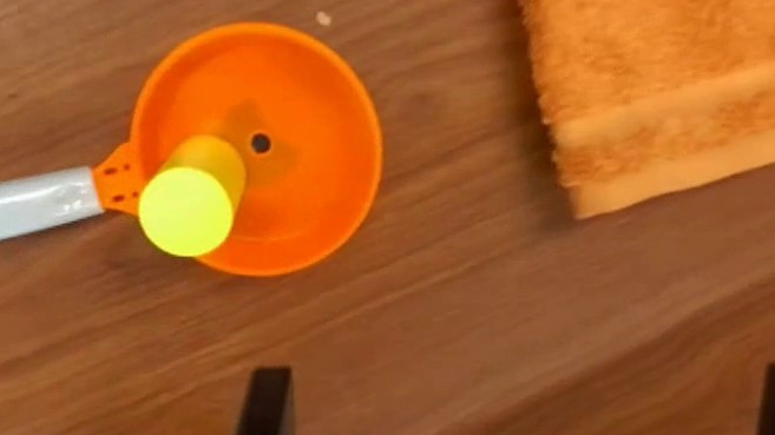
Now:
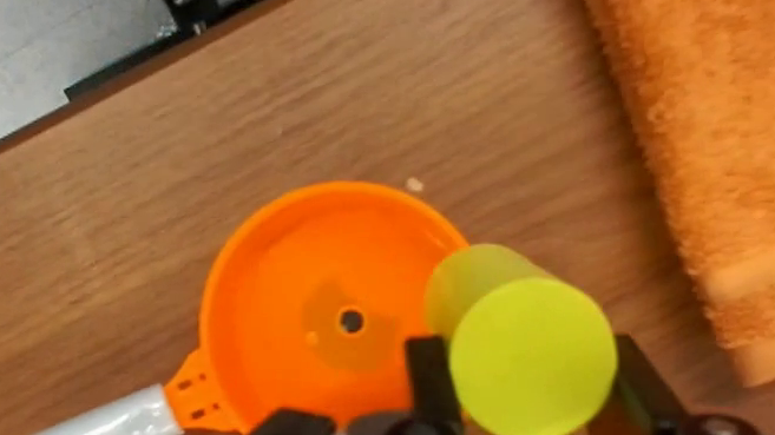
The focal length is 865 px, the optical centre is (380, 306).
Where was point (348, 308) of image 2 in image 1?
[259, 131]
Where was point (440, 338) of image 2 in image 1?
moved
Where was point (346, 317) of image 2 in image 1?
[256, 139]
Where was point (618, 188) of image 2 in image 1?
[496, 40]
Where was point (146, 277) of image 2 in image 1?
[78, 79]
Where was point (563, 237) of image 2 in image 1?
[445, 78]
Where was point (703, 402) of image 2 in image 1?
[542, 226]
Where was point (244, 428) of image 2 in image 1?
hidden
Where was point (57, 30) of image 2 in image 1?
out of view
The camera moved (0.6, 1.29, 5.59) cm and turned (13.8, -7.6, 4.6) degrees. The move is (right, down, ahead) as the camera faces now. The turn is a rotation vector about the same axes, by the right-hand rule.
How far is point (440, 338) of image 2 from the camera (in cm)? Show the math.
In image 1: it moved, so can't triangulate
Estimated depth ≈ 16.4 cm
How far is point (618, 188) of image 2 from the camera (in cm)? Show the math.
In image 1: (496, 40)
Lens distortion: small
Corrected for the turn = (496, 40) rotated by (-13.8, 7.6, -4.6) degrees = (595, 240)
Shift in y = 240 - 188 = 52 px
Pixels from centre = 240 - 306 = -66 px
Depth = (focal length * move down - pixels from centre * move ahead) / shift = (865 * 1.29 - (-66) * 5.59) / 52 = (1115.85 - (-368.94)) / 52 = 1484.79 / 52 = 28.6 cm
